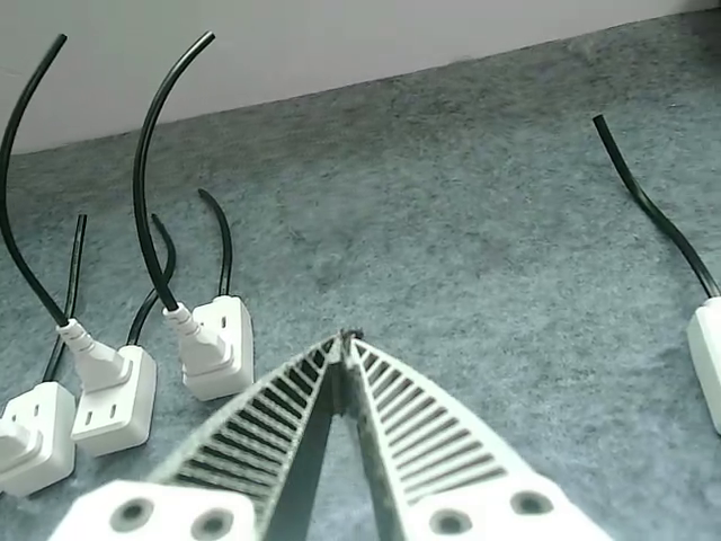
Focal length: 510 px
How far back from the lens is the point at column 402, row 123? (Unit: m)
0.378
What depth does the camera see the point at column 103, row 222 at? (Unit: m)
0.379
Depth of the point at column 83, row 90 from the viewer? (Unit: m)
0.443
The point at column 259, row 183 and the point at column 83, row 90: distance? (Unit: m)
0.205
